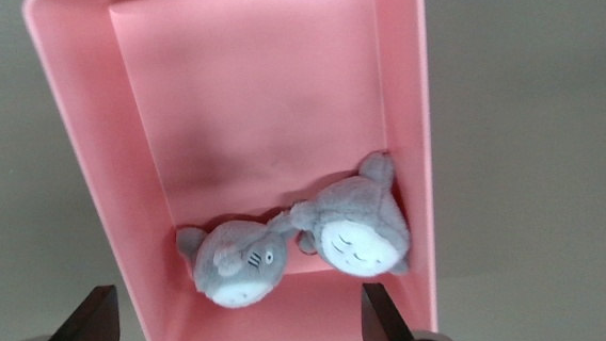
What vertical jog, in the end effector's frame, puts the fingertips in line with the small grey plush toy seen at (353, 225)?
2.7 centimetres down.

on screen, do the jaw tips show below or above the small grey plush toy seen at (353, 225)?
Below.

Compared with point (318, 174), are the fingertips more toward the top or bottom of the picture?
Bottom.

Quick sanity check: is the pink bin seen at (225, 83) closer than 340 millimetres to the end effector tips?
Yes.

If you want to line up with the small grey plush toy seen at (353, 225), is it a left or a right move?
Right.

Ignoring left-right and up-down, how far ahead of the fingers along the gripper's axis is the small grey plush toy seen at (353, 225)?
16.5 centimetres.

